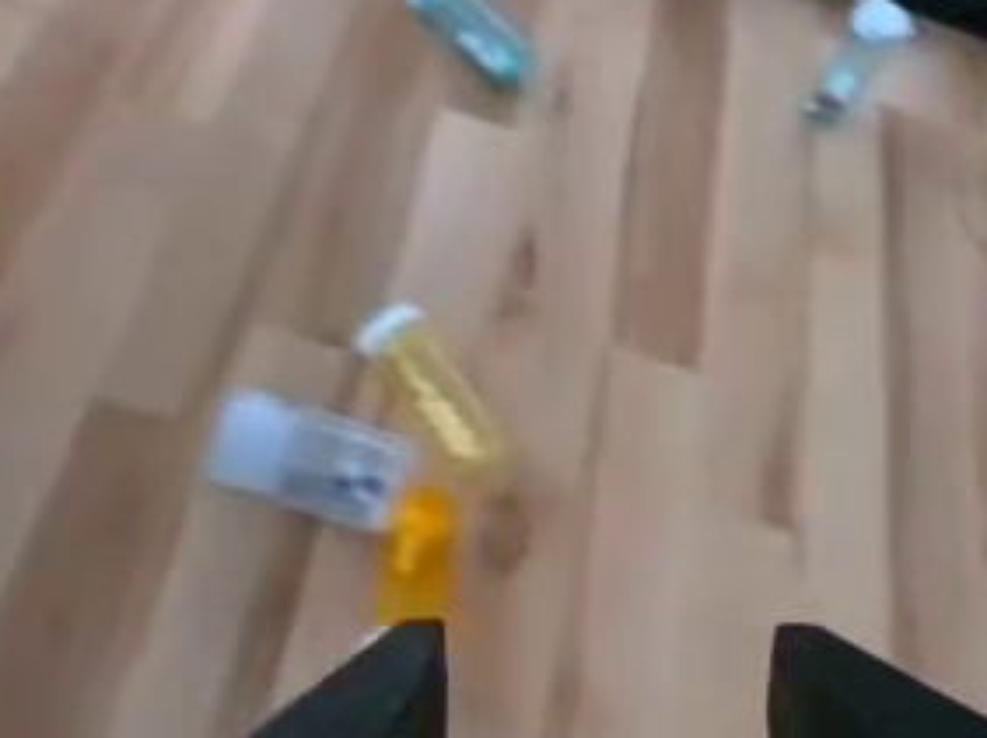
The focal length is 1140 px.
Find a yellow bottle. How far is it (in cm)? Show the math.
Pixel: (397, 344)
Opposite edges: (379, 317), (493, 464)
Span in pixels = √((493 − 379)² + (464 − 317)²) = 186 px
Real span ≈ 6.8 cm
Depth = focal length × real span ÷ span in pixels = 1140 × 6.8 ÷ 186 = 41.7 cm
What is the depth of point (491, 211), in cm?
48.3
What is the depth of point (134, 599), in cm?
36.2
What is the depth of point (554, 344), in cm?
45.9
